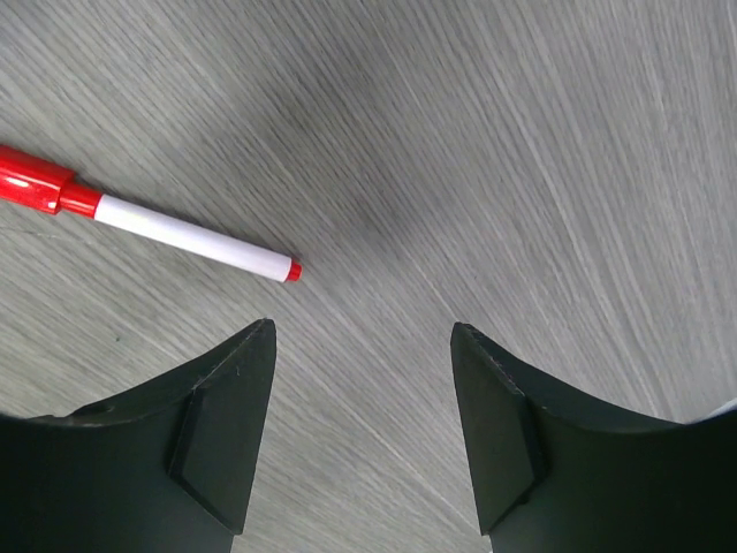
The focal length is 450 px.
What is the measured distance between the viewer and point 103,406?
76mm

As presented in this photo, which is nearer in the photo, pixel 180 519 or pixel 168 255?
pixel 180 519

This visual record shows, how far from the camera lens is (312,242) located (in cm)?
17.7

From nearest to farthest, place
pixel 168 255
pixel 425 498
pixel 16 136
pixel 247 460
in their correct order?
pixel 247 460
pixel 16 136
pixel 168 255
pixel 425 498

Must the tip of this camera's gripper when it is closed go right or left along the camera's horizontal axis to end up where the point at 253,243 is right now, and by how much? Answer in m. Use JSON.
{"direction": "left", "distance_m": 0.041}

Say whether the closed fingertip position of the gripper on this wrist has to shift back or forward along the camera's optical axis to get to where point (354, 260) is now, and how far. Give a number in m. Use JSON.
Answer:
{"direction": "forward", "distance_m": 0.035}

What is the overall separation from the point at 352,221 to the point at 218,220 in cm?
5.0

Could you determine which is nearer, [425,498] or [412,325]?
[412,325]

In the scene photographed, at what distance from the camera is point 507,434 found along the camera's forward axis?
0.087 metres

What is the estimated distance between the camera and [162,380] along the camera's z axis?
0.301 ft

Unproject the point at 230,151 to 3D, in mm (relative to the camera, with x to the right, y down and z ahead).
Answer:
(-48, -43, 155)

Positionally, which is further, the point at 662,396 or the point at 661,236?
the point at 662,396

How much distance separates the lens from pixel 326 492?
0.246 metres

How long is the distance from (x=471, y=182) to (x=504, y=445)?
11.7cm

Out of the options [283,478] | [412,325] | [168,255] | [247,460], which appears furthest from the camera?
[283,478]

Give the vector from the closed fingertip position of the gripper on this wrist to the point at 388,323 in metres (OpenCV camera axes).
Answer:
(0.011, 0.003, 0.054)

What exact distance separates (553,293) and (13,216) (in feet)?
0.721

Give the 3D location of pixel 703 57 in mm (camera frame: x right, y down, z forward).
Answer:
(133, -88, 179)

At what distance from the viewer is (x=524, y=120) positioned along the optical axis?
0.174 metres

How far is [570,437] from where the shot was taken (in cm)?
6.0

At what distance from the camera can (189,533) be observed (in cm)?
8.2

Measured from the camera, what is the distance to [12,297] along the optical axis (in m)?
0.160

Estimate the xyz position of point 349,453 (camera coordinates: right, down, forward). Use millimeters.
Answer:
(-11, 93, 236)

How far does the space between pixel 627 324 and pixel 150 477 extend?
0.243 metres

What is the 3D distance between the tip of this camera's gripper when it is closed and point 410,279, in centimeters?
5.3

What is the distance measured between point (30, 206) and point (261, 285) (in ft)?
0.259

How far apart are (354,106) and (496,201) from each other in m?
0.071
